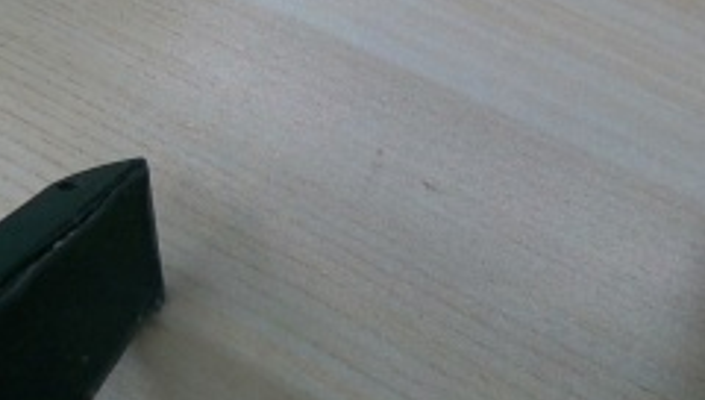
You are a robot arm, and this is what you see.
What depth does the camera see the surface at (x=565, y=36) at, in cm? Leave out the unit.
11.4
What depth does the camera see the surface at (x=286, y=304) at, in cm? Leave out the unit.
10.1
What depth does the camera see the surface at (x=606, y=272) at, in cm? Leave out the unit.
9.8
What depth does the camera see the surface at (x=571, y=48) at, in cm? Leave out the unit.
11.3
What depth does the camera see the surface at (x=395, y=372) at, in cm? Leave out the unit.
9.5
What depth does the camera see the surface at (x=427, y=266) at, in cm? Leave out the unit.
10.1
